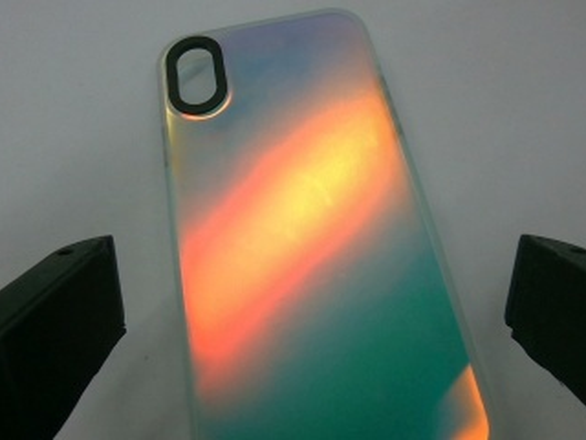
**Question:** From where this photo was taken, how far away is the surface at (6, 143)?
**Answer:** 0.141m

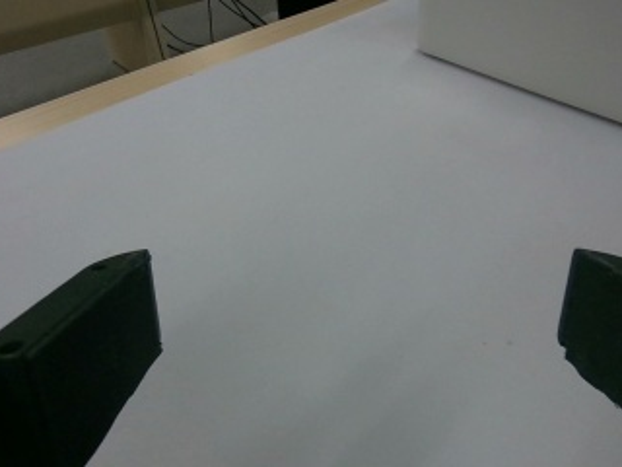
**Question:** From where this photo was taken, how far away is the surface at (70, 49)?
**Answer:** 2.114m

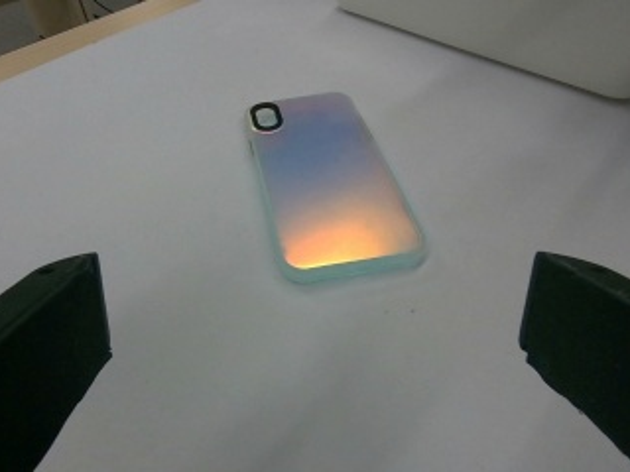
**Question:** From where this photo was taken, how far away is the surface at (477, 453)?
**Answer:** 0.164m

